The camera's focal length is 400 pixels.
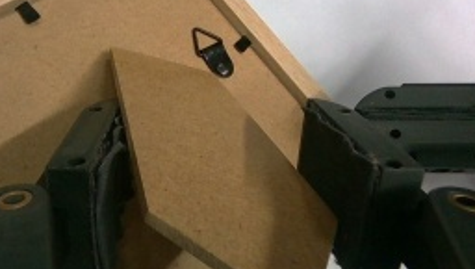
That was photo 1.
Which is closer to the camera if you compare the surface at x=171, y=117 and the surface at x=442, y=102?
I'd say the surface at x=171, y=117.
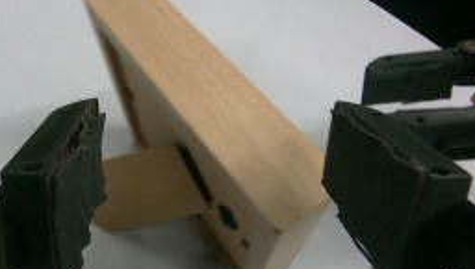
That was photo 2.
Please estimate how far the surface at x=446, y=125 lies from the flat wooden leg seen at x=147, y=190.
Approximately 12.1 cm.
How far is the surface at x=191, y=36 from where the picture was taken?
The surface at x=191, y=36 sits about 14.9 cm away.
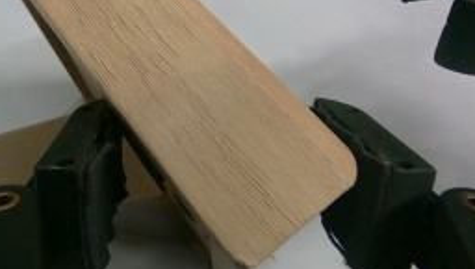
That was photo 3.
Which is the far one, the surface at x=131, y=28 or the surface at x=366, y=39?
The surface at x=366, y=39 is more distant.
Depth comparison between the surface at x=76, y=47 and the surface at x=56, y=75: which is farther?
It's the surface at x=56, y=75.
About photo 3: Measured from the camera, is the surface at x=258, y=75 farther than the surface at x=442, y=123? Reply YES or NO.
NO.
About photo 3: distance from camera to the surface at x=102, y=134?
8.0 cm from the camera.
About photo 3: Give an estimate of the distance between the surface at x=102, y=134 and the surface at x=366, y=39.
About 28.9 cm, straight-line.
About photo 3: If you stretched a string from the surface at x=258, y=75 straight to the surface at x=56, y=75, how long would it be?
17.0 cm or so.
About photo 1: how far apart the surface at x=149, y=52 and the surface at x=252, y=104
roughly 3.9 cm
